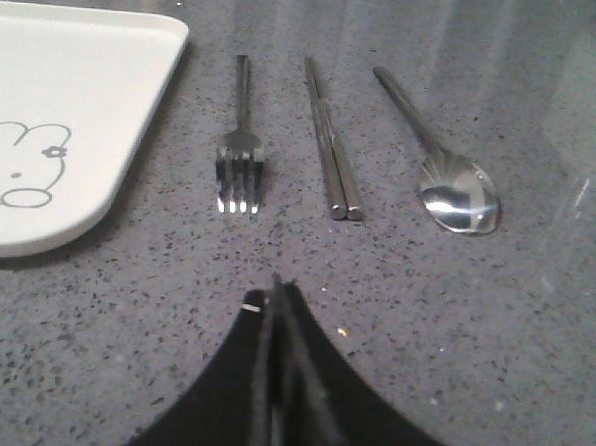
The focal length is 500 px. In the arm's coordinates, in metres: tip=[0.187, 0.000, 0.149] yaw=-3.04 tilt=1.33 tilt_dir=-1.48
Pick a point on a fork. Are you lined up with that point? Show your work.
Fork: at (239, 154)
Spot straight below the gripper: (274, 435)
Error right in the picture ~ -0.015 m
Error up in the picture ~ 0.131 m
Picture right, in the arm's axes = (cos(yaw), sin(yaw)) = (cos(-3.04), sin(-3.04)) = (-0.995, -0.101)
Picture up, in the arm's axes = (-sin(yaw), cos(yaw)) = (0.101, -0.995)
Move = error right * picture right + error up * picture up = -0.015 * (-0.995, -0.101) + 0.131 * (0.101, -0.995) = (0.028, -0.129) m
New position = tip + move = (0.187, 0.000) + (0.028, -0.129) = (0.215, -0.129) m
Distance to move = sqrt(0.028**2 + (-0.129)**2) = 0.132 m
Lined up (within 0.02 m)? 0.132 >= 0.02, so no
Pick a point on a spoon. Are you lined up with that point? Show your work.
Spoon: at (443, 161)
Spot straight below the gripper: (274, 435)
Error right in the picture ~ 0.090 m
Error up in the picture ~ 0.147 m
Picture right, in the arm's axes = (cos(yaw), sin(yaw)) = (cos(-3.04), sin(-3.04)) = (-0.995, -0.101)
Picture up, in the arm's axes = (-sin(yaw), cos(yaw)) = (0.101, -0.995)
Move = error right * picture right + error up * picture up = 0.090 * (-0.995, -0.101) + 0.147 * (0.101, -0.995) = (-0.075, -0.155) m
New position = tip + move = (0.187, 0.000) + (-0.075, -0.155) = (0.112, -0.155) m
Distance to move = sqrt((-0.075)**2 + (-0.155)**2) = 0.172 m
Lined up (within 0.02 m)? 0.172 >= 0.02, so no
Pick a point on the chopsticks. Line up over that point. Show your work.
Chopsticks: at (332, 149)
Spot straight below the gripper: (274, 435)
Error right in the picture ~ 0.034 m
Error up in the picture ~ 0.151 m
Picture right, in the arm's axes = (cos(yaw), sin(yaw)) = (cos(-3.04), sin(-3.04)) = (-0.995, -0.101)
Picture up, in the arm's axes = (-sin(yaw), cos(yaw)) = (0.101, -0.995)
Move = error right * picture right + error up * picture up = 0.034 * (-0.995, -0.101) + 0.151 * (0.101, -0.995) = (-0.019, -0.154) m
New position = tip + move = (0.187, 0.000) + (-0.019, -0.154) = (0.168, -0.154) m
Distance to move = sqrt((-0.019)**2 + (-0.154)**2) = 0.155 m
Lined up before the move (within 0.02 m)? 0.155 >= 0.02, so no
